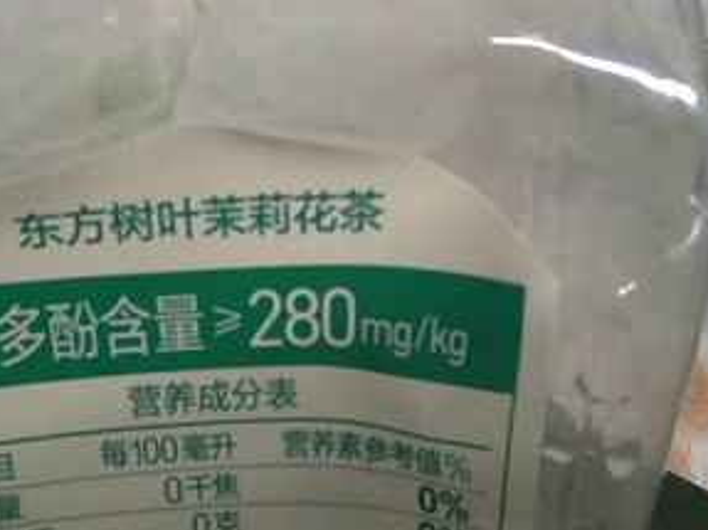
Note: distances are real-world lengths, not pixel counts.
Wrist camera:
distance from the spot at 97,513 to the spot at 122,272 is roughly 0.029 metres
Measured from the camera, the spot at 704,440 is 0.473 metres away.
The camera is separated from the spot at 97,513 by 0.066 metres.
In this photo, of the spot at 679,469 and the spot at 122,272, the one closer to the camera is the spot at 122,272.
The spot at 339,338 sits 0.044 metres from the camera.
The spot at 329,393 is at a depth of 0.045 metres.
